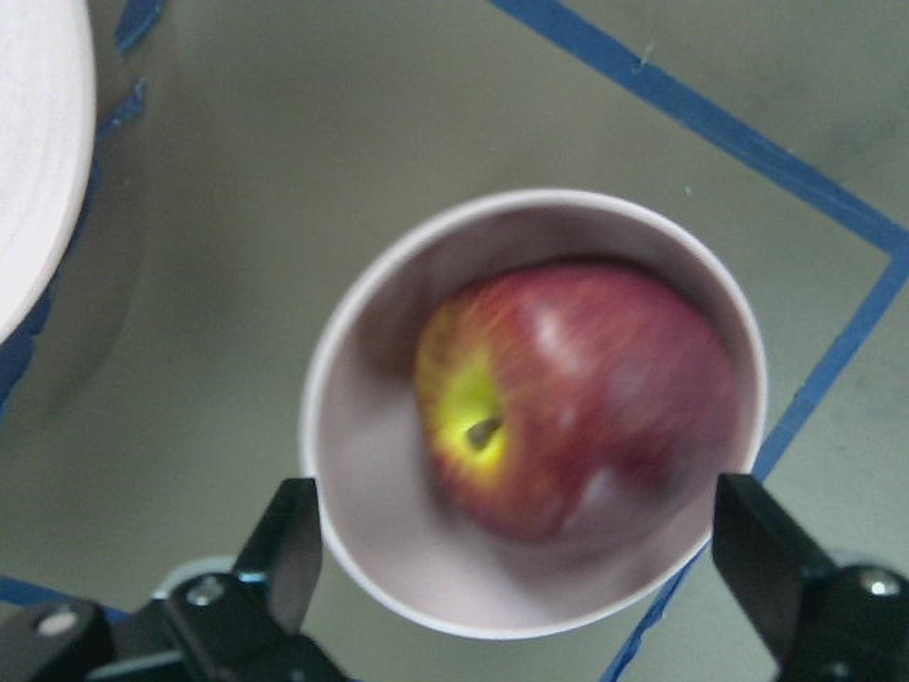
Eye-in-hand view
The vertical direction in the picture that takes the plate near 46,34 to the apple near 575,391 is down.
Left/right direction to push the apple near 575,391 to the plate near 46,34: left.
